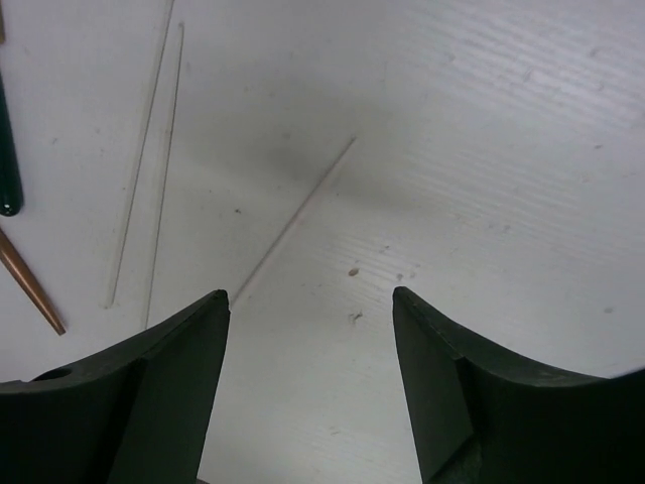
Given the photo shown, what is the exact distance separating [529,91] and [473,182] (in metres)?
0.044

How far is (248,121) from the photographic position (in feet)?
0.643

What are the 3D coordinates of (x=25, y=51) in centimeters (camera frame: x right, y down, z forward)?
(-15.4, -10.0, 20.4)

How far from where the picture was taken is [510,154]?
18.0 cm

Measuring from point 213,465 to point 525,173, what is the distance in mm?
285

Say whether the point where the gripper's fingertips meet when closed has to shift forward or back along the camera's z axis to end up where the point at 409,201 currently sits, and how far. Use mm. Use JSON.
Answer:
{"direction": "forward", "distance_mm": 47}

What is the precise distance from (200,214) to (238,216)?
0.022 metres

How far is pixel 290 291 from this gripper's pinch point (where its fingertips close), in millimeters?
79

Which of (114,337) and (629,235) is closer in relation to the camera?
(629,235)

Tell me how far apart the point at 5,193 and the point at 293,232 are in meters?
0.171

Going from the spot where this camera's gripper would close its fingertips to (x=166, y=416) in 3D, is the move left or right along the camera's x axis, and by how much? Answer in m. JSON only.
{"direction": "left", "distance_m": 0.031}

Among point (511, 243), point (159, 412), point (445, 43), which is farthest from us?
point (511, 243)

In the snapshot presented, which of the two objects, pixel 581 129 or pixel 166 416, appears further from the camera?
pixel 581 129

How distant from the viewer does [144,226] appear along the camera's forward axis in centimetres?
22.8

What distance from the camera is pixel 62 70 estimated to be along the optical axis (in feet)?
0.667

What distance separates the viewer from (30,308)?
0.877 ft

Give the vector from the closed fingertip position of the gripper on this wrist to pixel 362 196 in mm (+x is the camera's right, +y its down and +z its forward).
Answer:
(24, -44, 50)

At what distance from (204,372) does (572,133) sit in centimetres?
17.7

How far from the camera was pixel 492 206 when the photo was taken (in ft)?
0.622

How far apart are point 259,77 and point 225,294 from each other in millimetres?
106

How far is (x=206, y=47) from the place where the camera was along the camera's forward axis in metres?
0.187

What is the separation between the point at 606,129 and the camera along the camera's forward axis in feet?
0.557

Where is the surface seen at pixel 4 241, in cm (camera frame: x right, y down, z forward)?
(-20.2, -0.2, 24.8)

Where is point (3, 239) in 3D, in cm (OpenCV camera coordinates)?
(-20.2, -0.3, 24.8)

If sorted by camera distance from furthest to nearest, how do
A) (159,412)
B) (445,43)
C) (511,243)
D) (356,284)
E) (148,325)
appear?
(148,325), (356,284), (511,243), (445,43), (159,412)

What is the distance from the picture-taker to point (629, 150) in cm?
17.1

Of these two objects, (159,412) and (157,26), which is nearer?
(159,412)
